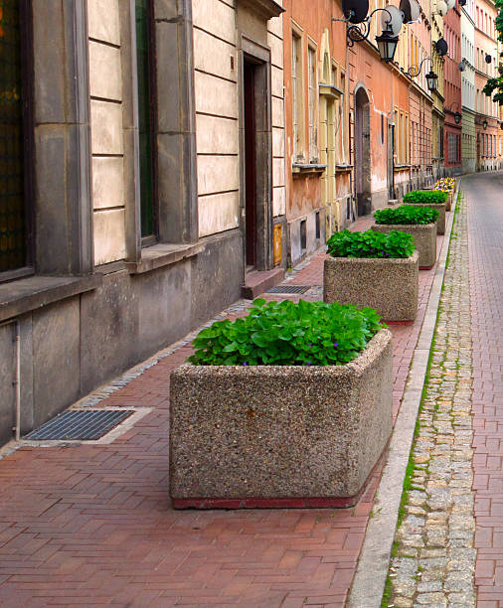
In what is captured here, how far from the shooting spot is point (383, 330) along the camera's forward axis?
618cm

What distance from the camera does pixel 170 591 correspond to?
416cm

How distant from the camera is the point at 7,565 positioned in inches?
177

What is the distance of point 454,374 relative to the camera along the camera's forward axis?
859cm

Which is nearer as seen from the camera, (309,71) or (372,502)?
(372,502)

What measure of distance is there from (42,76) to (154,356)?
283cm

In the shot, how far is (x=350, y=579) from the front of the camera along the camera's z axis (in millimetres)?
4242

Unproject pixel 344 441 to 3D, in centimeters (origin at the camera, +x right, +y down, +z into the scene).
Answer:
(43, 63, 504)

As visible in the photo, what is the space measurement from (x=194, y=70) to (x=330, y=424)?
6.62 m

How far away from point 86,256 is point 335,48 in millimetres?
16521

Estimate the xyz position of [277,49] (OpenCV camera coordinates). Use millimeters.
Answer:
(387, -3748, 16047)

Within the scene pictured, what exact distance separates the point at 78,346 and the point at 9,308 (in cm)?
123

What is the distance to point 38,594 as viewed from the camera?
4.18m

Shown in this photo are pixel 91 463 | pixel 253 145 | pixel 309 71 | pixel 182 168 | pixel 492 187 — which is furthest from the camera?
pixel 492 187

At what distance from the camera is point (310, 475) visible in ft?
16.6

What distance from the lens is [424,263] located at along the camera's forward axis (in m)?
16.5

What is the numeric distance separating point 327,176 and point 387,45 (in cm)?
387

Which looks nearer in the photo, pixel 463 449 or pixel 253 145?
pixel 463 449

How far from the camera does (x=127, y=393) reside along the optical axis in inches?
312

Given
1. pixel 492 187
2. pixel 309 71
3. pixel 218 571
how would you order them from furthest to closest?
1. pixel 492 187
2. pixel 309 71
3. pixel 218 571

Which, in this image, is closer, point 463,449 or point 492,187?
point 463,449

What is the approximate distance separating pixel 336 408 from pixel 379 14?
96.8 feet

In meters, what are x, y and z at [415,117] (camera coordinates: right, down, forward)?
(7.21, -8.22, 48.16)
